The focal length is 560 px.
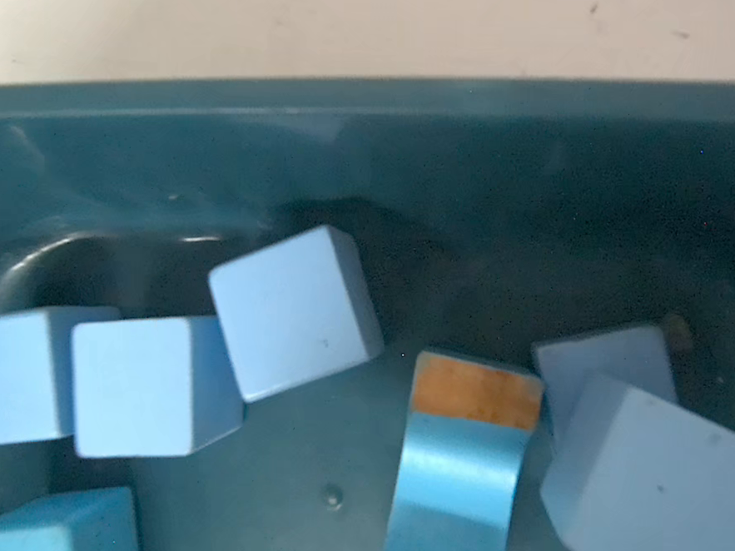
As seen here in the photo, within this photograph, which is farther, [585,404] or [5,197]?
[5,197]

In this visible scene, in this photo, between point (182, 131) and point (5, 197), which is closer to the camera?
point (182, 131)

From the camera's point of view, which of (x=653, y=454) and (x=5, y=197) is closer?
(x=653, y=454)

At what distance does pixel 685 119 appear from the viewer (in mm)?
85

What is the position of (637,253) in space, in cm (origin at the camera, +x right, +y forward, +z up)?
(6.8, 14.1, 0.5)

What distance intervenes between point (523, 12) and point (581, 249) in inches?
2.41

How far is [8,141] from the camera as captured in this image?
0.366ft

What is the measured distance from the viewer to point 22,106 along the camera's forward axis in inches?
3.95

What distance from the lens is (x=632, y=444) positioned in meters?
0.10

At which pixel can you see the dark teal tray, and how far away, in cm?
(350,101), 9.0 cm

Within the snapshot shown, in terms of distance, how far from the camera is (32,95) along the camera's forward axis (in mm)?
100

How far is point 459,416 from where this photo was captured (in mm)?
128

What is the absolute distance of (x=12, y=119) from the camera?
0.334 ft

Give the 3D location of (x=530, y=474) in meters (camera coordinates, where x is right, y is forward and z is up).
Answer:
(0.043, 0.143, -0.048)

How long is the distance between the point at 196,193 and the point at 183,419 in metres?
0.05

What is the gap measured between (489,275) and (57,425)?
0.11 m

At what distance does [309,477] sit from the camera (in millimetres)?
152

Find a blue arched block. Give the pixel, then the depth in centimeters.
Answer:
[454,499], 12.5 centimeters
